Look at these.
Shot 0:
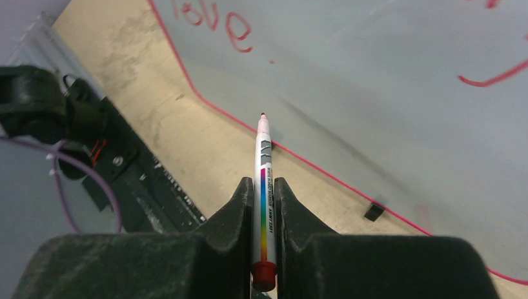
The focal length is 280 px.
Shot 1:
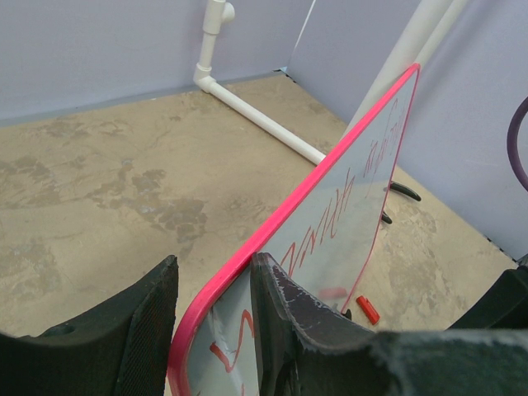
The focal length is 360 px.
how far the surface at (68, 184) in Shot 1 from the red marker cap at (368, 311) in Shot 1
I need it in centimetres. 46.6 cm
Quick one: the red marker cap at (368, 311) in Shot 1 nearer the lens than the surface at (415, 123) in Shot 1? Yes
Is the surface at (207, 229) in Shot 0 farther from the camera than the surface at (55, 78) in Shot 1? No
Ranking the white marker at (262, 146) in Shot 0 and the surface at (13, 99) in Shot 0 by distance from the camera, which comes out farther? The surface at (13, 99) in Shot 0
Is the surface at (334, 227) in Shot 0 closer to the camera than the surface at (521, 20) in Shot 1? Yes
